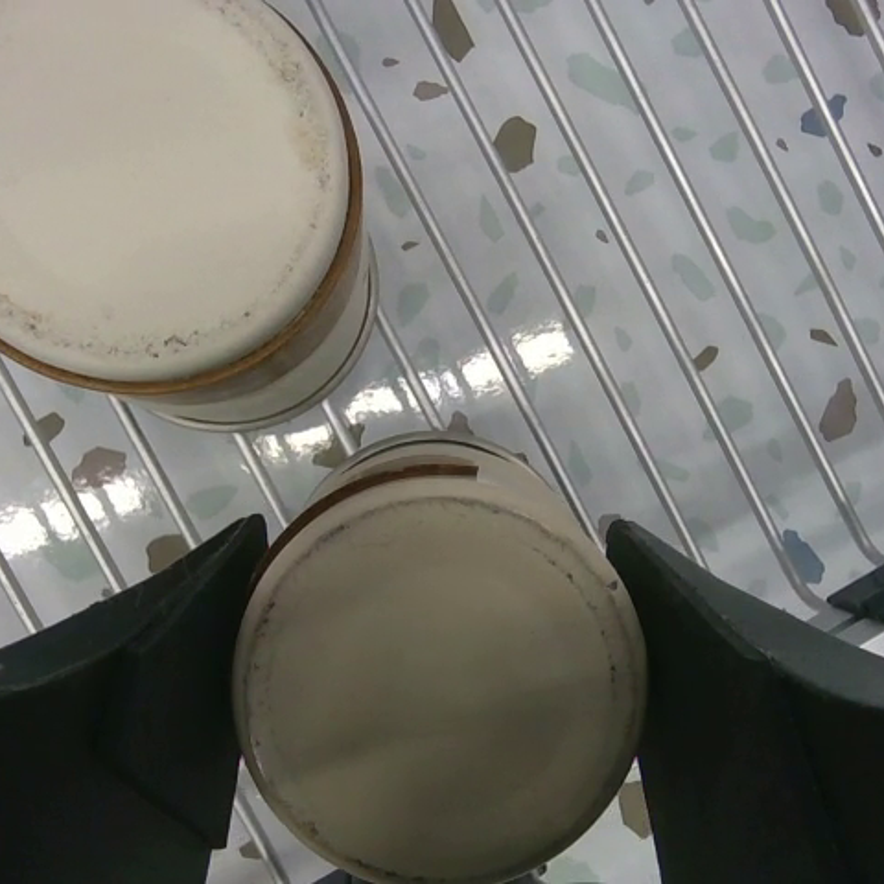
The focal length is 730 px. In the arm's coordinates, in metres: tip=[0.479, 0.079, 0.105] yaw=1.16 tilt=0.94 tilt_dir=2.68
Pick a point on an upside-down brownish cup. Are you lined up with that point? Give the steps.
Upside-down brownish cup: at (442, 717)
Spot straight below the gripper: (440, 540)
Error right in the picture ≈ -0.002 m
Error up in the picture ≈ -0.023 m
Picture right, in the arm's axes = (cos(yaw), sin(yaw)) = (cos(1.16), sin(1.16)) = (0.399, 0.917)
Picture up, in the arm's axes = (-sin(yaw), cos(yaw)) = (-0.917, 0.399)
Move = error right × picture right + error up × picture up = -0.002 × (0.399, 0.917) + (-0.023) × (-0.917, 0.399) = (0.020, -0.011) m
New position = tip + move = (0.479, 0.079) + (0.020, -0.011) = (0.499, 0.068) m
Distance to move = √(0.020² + (-0.011)²) = 0.023 m
Lined up (within 0.02 m)? 0.023 ≥ 0.02, so no
